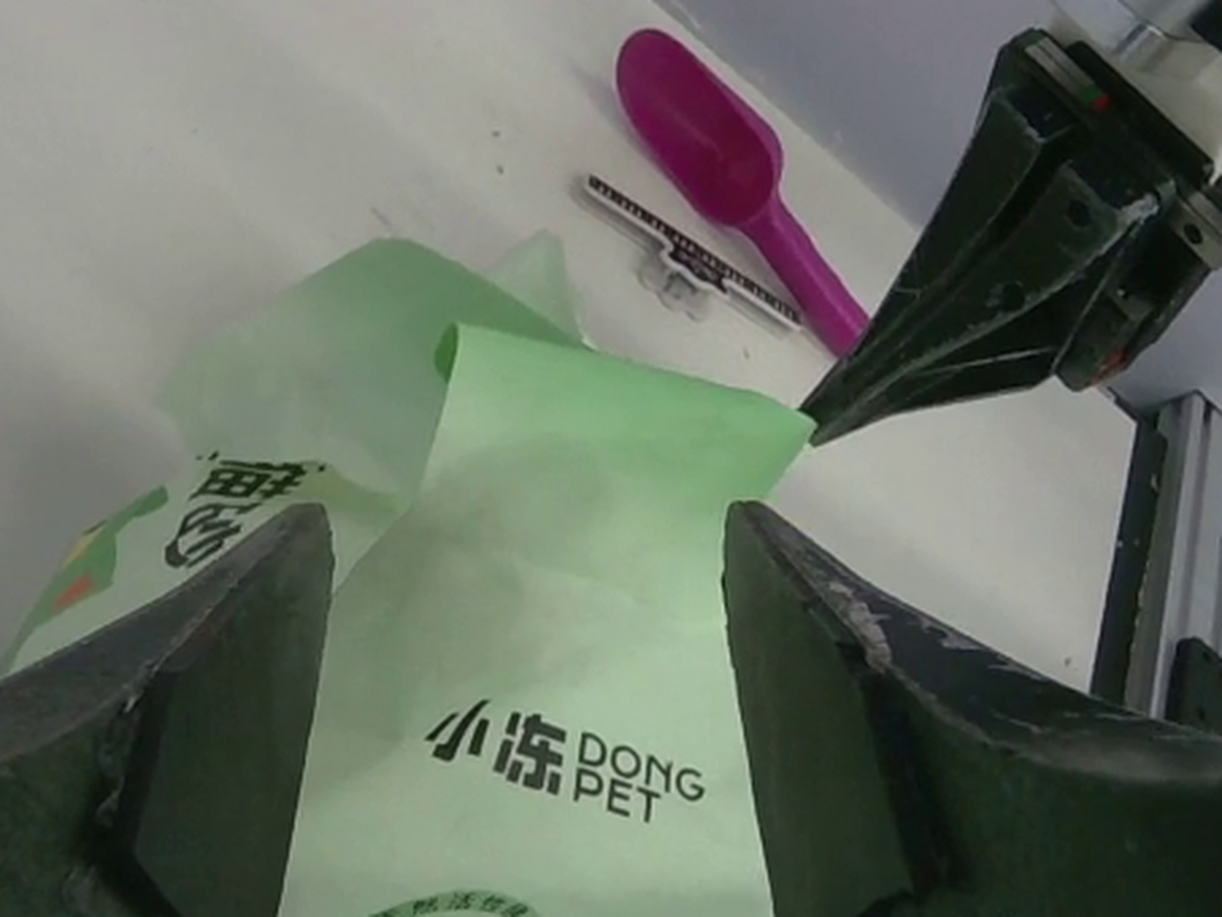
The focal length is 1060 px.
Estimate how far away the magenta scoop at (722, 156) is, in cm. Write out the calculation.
Actual size ≈ 18.1 cm
Edge pixels: (622, 52), (843, 282)
Apparent size = √((843 − 622)² + (282 − 52)²) = 319 px
Depth = focal length × actual size / apparent size = 1060 × 18.1 / 319 = 60.1 cm
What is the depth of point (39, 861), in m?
0.062
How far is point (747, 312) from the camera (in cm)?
59.4
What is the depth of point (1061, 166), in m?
0.275
